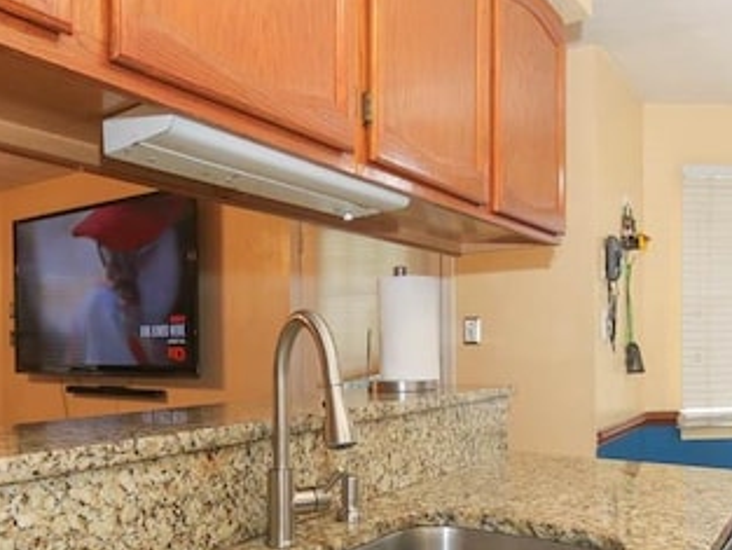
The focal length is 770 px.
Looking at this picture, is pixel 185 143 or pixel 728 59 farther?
pixel 728 59

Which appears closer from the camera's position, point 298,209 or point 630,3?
point 298,209

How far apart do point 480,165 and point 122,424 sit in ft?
3.16

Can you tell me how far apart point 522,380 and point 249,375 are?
114 centimetres

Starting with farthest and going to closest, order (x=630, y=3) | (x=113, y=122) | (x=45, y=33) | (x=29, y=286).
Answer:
(x=29, y=286) > (x=630, y=3) > (x=113, y=122) > (x=45, y=33)

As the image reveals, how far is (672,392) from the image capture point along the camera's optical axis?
393 centimetres

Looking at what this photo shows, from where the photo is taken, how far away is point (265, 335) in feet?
10.5

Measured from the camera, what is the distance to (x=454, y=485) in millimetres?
1789

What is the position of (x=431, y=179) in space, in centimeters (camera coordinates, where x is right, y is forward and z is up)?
(12, 150, 18)

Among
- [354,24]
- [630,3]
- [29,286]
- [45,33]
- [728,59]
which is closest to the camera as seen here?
[45,33]

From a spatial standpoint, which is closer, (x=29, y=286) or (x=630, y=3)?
(x=630, y=3)

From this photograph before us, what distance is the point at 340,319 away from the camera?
2.68 metres

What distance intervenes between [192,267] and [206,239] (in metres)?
0.15

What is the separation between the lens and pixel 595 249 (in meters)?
3.13

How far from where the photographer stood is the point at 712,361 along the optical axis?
13.1ft

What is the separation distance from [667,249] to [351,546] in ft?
10.4

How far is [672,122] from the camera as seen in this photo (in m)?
4.10

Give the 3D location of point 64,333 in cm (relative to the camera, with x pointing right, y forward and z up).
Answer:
(-165, 399, -32)

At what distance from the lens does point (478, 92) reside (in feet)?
5.70

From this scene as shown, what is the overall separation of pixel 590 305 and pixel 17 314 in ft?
10.6

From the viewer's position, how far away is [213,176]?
3.84 feet

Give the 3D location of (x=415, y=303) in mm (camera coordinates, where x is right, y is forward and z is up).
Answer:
(123, 2082, -79)

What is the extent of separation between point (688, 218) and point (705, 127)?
469 millimetres
